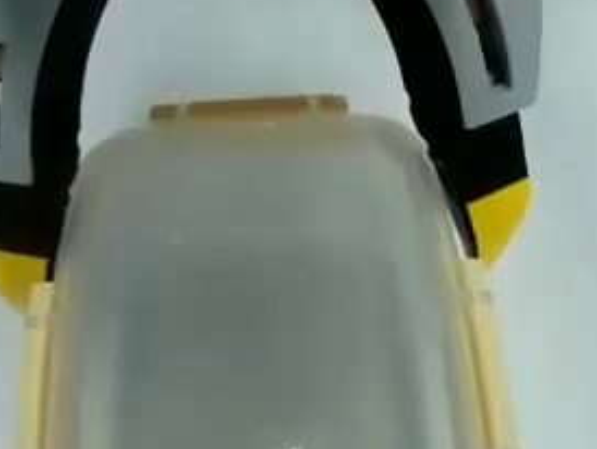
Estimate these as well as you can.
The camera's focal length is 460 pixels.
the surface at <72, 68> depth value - 3.3 inches
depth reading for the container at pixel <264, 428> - 5.0 inches
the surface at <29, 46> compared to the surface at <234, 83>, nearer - The surface at <29, 46>
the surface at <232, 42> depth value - 11.1 inches
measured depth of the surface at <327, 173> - 6.6 inches
